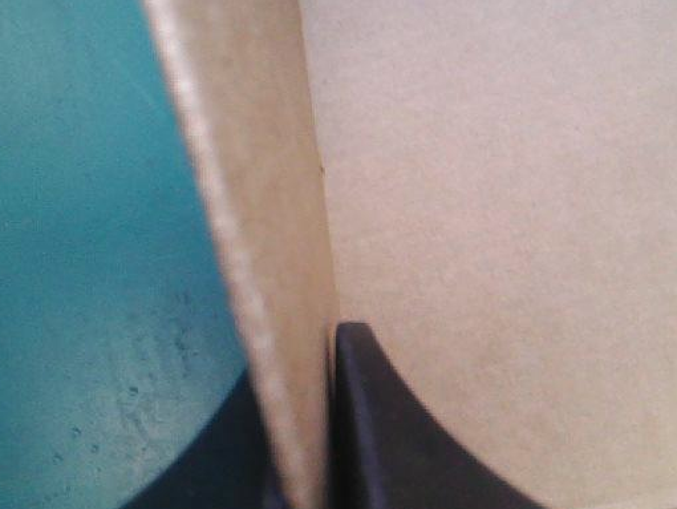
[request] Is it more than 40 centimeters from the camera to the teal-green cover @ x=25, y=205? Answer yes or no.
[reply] No.
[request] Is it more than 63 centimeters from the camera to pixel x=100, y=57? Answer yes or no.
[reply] No.
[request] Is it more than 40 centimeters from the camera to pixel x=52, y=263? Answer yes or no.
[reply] No.
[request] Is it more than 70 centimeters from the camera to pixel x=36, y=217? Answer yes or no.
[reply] No.
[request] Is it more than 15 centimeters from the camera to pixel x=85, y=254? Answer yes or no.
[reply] Yes.
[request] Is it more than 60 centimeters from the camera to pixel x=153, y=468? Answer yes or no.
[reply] No.
